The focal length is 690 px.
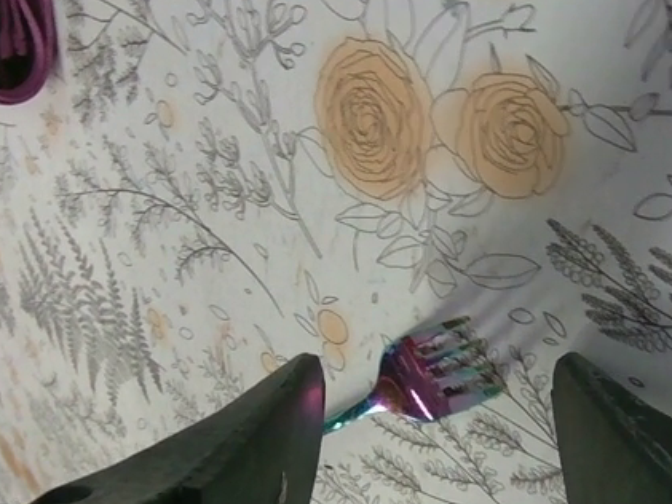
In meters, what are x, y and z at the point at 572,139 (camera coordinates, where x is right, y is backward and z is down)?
(0.046, -0.129, -0.022)

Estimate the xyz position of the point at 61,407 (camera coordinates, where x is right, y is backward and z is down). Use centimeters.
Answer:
(-15.9, -43.1, 9.2)

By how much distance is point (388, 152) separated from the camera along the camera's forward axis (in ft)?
0.547

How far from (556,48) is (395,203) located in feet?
0.191

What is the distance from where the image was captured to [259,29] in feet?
0.624

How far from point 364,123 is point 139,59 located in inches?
4.13

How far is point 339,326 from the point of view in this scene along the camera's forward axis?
20.3cm

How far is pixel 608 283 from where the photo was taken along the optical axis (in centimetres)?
13.1

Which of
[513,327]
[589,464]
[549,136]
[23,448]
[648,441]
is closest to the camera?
[648,441]

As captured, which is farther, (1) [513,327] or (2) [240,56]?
(2) [240,56]

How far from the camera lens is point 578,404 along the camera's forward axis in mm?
116

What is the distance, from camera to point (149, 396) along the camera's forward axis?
0.327 meters

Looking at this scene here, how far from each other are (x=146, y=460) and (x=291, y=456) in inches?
1.25

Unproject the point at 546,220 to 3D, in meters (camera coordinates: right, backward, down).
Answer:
(0.044, -0.138, -0.006)

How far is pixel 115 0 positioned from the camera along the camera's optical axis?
24.2 cm

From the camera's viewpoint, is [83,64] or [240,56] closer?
[240,56]

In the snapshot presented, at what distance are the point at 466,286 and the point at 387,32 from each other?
6.1 centimetres

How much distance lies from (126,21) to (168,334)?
12.0 centimetres

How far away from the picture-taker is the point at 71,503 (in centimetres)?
7.4

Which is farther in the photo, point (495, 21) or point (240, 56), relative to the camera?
point (240, 56)

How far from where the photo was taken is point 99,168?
0.950 feet

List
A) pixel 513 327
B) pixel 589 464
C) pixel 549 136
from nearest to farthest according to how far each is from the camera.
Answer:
pixel 589 464, pixel 549 136, pixel 513 327
